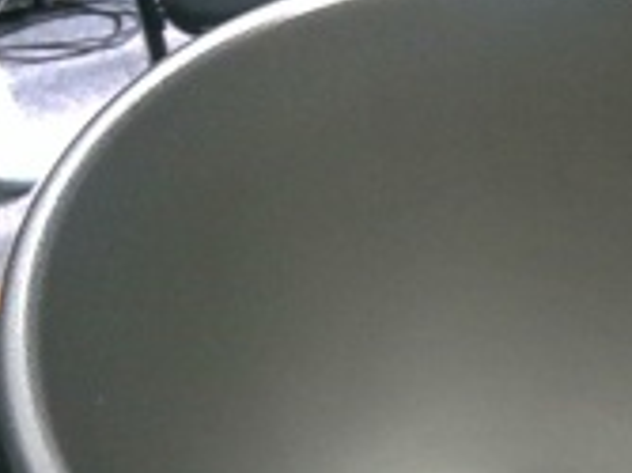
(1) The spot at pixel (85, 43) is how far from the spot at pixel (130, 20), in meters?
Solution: Best guess: 0.13 m.
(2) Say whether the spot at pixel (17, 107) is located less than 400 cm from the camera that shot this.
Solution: Yes
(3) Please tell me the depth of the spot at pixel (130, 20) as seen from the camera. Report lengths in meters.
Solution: Roughly 1.94 m.
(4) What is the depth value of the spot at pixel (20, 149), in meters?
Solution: About 1.54 m from the camera.
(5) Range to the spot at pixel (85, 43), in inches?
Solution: Approximately 74 in.
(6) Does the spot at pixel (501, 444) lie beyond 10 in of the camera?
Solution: No
